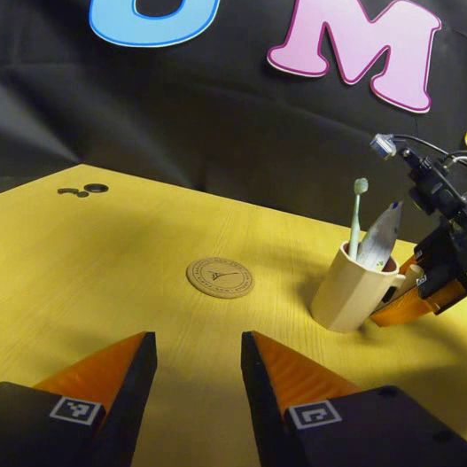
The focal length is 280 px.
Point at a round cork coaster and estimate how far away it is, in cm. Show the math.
Position in the image: (219, 276)
Endpoints: (187, 269), (252, 285)
Size in the image = sqrt((252 - 187)^2 + (285 - 269)^2) = 67 px
True size ≈ 9.0 cm
Depth = focal length * true size / size in the image = 280 * 9.0 / 67 = 37.6 cm
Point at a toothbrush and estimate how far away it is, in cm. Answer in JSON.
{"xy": [353, 251], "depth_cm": 29.9}
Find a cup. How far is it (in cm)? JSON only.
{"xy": [353, 289], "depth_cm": 27.3}
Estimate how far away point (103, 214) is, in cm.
47.0
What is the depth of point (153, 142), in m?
0.609
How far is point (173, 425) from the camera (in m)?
0.155
